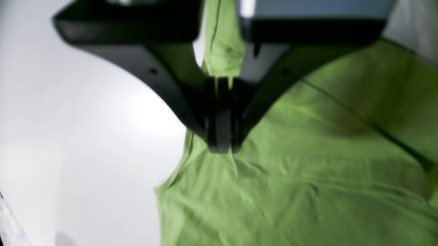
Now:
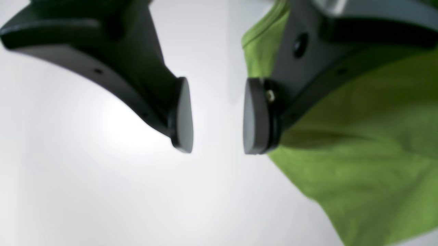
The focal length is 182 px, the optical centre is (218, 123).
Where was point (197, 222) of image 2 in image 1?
[145, 228]
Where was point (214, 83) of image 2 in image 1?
[155, 141]
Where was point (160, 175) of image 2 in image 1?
[125, 193]
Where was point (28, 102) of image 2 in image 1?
[58, 128]
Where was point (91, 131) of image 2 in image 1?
[91, 156]
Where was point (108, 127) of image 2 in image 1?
[99, 156]
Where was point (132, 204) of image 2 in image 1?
[112, 206]
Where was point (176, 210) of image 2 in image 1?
[134, 217]
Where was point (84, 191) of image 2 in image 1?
[89, 191]
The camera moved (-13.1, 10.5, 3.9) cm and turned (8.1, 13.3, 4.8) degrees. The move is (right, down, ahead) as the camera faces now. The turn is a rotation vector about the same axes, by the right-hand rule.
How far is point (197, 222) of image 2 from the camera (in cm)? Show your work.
Match in image 1: (145, 228)
Lens distortion: small
Without the rotation = (145, 228) rotated by (-8.1, -13.3, -4.8) degrees = (91, 294)
Disparity in x = 91 - 197 = -106 px
Pixels from centre = 91 - 218 = -127 px
Depth = (focal length * move right - pixels from centre * move ahead) / disparity = (182 * (-13.1) - (-127) * 3.9) / (-106) = (-2384.2 - (-495.3)) / (-106) = -1888.9 / (-106) = 17.8 cm
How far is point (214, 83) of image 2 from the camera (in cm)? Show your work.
Match in image 1: (155, 141)
Lens distortion: small
Without the rotation = (155, 141) rotated by (-8.1, -13.3, -4.8) degrees = (103, 179)
Disparity in x = 103 - 214 = -111 px
Pixels from centre = 103 - 218 = -115 px
Depth = (focal length * move right - pixels from centre * move ahead) / disparity = (182 * (-13.1) - (-115) * 3.9) / (-111) = (-2384.2 - (-448.5)) / (-111) = -1935.7 / (-111) = 17.4 cm
